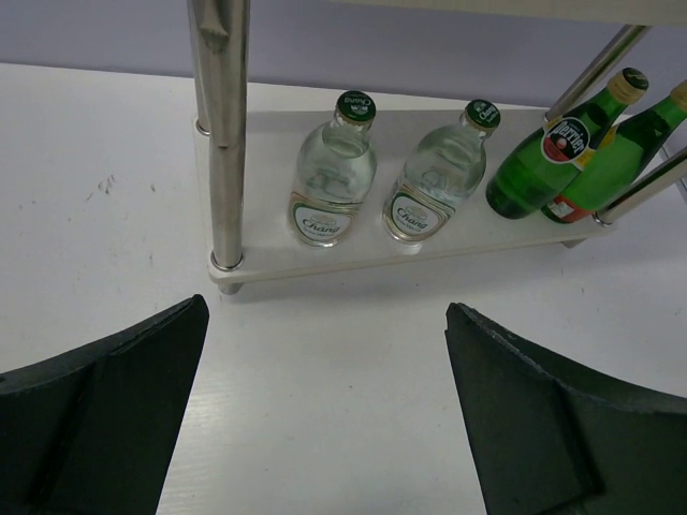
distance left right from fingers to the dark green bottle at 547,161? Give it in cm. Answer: 20 to the right
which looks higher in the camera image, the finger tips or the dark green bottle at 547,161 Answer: the dark green bottle at 547,161
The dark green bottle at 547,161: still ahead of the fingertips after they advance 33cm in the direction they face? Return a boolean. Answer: false
